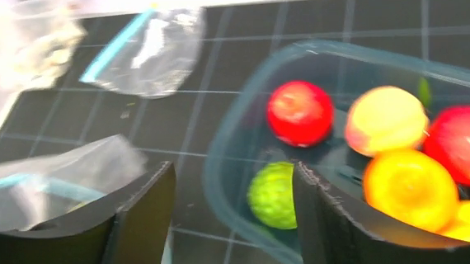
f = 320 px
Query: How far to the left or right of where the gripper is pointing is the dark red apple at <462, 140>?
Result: 8.5 inches to the right
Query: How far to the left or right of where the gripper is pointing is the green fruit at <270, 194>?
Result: 1.5 inches to the right
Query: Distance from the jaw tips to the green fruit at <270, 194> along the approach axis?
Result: Around 3.4 inches
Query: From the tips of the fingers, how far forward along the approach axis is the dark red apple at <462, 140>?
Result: Around 4.3 inches
